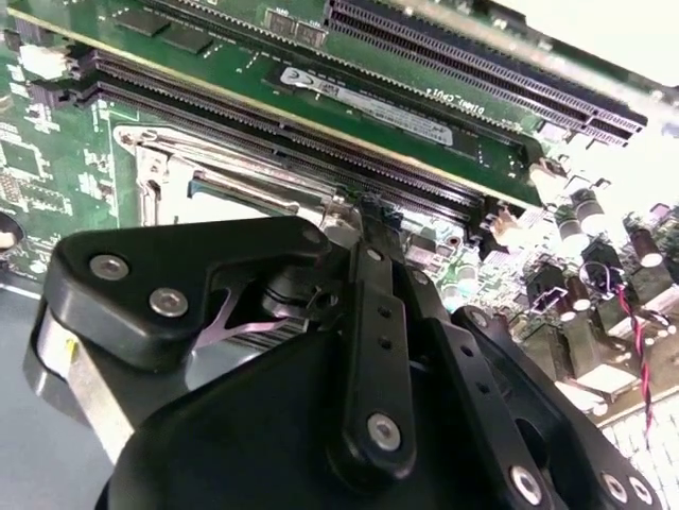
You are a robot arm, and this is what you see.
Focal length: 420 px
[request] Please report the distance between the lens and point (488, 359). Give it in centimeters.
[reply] 10.9 centimeters
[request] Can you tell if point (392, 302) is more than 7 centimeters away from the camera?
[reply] yes
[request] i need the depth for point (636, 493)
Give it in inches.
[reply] 3.0 inches
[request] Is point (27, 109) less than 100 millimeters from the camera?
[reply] no
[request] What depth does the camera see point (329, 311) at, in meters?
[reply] 0.108 meters
